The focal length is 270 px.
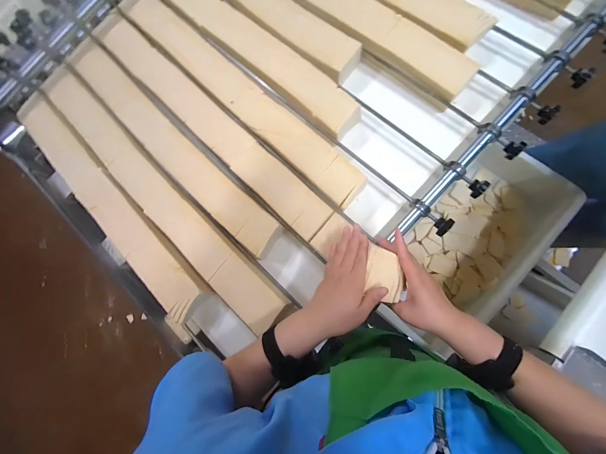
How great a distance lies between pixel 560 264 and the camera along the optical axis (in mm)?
1270

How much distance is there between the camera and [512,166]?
2.862 feet

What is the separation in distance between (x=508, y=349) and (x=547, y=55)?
52.7 centimetres

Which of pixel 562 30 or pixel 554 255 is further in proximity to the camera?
pixel 554 255

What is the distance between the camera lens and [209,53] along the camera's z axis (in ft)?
1.834

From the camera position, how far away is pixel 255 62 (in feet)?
1.780

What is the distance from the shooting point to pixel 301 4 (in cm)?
54.2

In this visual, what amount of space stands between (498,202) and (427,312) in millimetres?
755

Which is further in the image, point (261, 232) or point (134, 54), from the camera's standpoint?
point (134, 54)

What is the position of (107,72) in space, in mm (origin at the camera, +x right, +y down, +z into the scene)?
(-424, -335, 576)

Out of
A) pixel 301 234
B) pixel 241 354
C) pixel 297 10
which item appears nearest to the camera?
pixel 241 354

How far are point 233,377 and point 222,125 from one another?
1.501 ft

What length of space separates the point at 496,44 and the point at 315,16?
0.368m

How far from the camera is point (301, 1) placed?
1.778ft

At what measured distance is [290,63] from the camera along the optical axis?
20.82 inches

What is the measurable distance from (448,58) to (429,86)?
5.7 cm

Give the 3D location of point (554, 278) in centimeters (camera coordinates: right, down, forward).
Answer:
(107.1, 21.9, 112.8)

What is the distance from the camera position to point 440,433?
19.9 centimetres

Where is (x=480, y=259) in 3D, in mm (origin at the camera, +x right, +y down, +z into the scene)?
(566, 103, 845)

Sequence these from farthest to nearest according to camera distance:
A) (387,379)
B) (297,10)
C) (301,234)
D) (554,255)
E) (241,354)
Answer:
(554,255) → (297,10) → (301,234) → (241,354) → (387,379)

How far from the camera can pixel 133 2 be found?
58.9cm

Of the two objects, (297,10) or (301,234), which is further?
(297,10)

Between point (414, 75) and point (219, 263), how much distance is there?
0.519m
